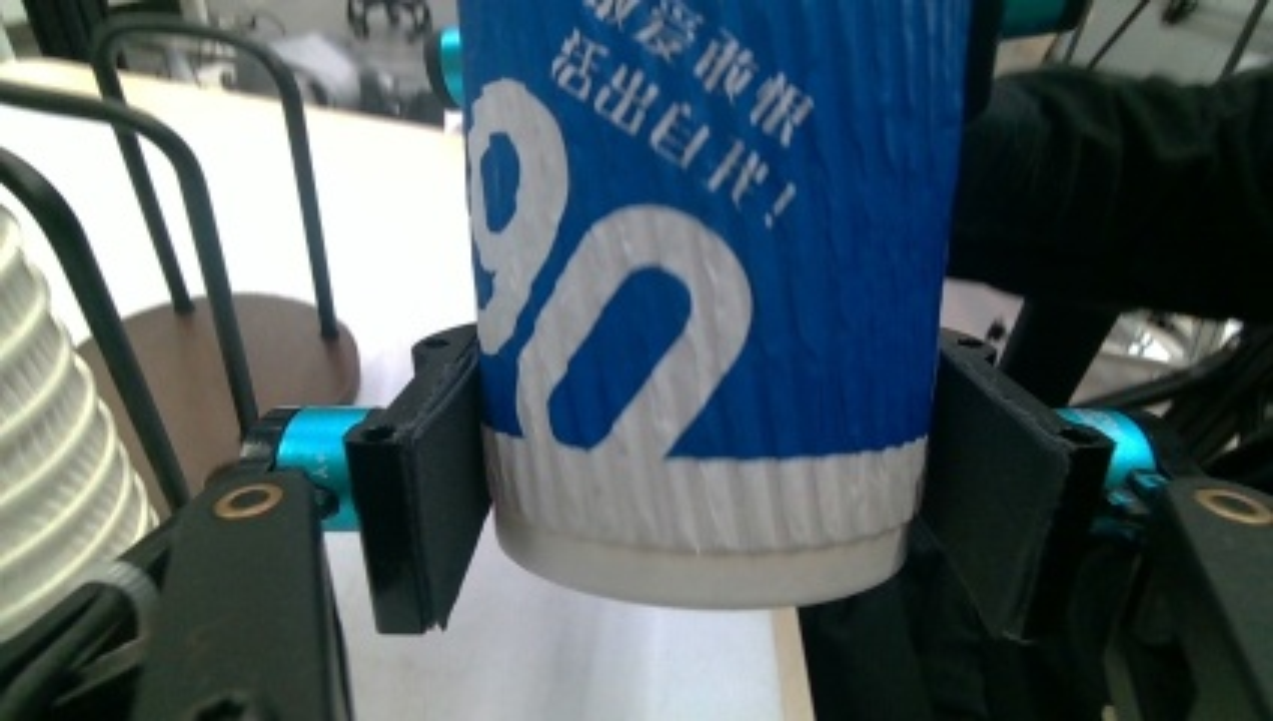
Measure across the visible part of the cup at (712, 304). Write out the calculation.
Actual size ≈ 5.8 cm
Edges: (478, 304), (938, 304)
Size in the image = 938 - 478 = 460 px
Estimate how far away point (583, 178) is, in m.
0.073
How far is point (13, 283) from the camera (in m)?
0.134
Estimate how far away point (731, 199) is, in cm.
7.1
